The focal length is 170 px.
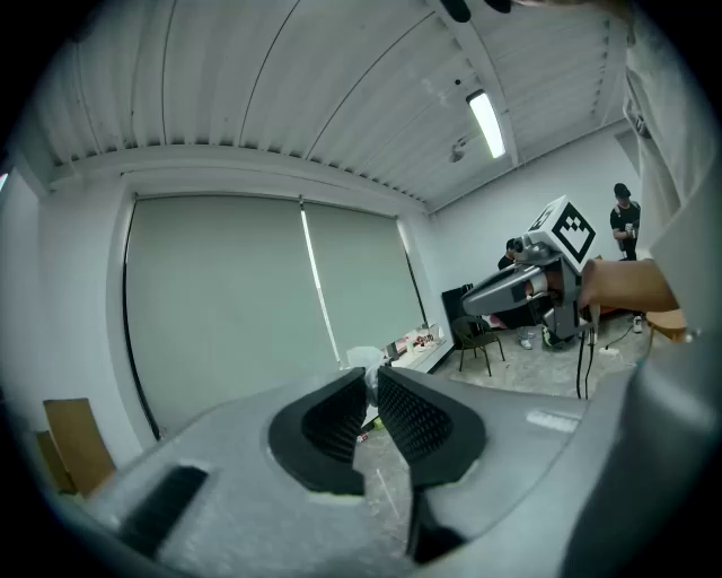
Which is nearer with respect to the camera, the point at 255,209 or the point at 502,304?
the point at 502,304

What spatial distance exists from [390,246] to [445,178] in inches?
61.62

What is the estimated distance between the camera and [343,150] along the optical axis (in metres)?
1.638

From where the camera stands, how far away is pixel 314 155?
1.598 metres

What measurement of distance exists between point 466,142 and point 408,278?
7.188ft

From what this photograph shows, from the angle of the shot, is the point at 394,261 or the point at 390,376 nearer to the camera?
the point at 390,376

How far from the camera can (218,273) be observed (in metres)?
1.171

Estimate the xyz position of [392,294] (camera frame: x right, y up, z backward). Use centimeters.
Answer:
(38.9, -9.7, -239.1)

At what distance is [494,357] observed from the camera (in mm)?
1963

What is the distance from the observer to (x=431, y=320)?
2733mm

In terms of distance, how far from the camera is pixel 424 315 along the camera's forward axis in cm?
279.8

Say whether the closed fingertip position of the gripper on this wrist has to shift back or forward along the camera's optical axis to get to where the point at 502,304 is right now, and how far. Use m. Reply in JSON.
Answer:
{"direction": "forward", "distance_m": 0.051}

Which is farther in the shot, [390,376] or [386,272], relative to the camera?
[386,272]

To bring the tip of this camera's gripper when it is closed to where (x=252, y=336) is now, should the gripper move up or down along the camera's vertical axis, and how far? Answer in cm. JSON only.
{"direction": "down", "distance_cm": 36.0}

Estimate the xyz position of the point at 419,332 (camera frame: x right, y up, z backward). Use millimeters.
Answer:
(858, -713, -2566)

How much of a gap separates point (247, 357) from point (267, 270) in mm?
778

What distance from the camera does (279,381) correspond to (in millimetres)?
1267

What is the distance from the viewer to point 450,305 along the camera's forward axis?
2.800m

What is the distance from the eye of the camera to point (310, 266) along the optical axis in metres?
1.714

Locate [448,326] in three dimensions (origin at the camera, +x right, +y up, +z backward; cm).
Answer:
(148.5, -70.3, -280.5)

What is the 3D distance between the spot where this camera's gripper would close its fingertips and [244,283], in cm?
157.7

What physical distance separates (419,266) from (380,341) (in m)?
1.426

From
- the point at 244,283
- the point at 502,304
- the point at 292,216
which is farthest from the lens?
the point at 292,216

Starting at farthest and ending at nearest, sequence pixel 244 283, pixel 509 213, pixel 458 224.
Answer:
pixel 458 224
pixel 509 213
pixel 244 283

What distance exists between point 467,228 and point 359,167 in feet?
7.410

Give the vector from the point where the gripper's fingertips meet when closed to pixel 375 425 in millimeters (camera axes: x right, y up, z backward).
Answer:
(98, -1335, -1330)

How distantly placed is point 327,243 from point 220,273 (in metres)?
1.142
